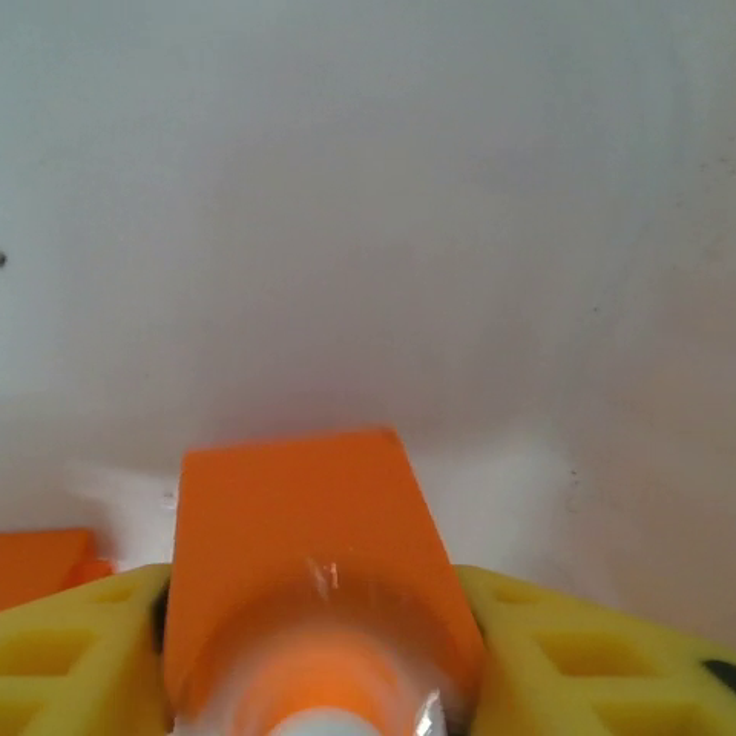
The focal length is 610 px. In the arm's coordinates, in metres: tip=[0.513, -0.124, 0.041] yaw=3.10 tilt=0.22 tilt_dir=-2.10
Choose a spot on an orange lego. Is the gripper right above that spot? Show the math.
Orange lego: pixel (289, 523)
Going straight down, the gripper lands at: (311, 592)
Error right in the picture ≈ -0.004 m
Error up in the picture ≈ 0.017 m
Picture right, in the arm's axes = (cos(yaw), sin(yaw)) = (cos(3.10), sin(3.10)) = (-0.999, 0.042)
Picture up, in the arm's axes = (-sin(yaw), cos(yaw)) = (-0.042, -0.999)
Move = error right · picture right + error up · picture up = -0.004 · (-0.999, 0.042) + 0.017 · (-0.042, -0.999) = (0.003, -0.017) m
Target = tip + move = (0.513, -0.124) + (0.003, -0.017) = (0.516, -0.141) m
Length of the move = √(0.003² + (-0.017)²) = 0.017 m
Lined up (within 0.02 m)? 0.017 < 0.02, so yes
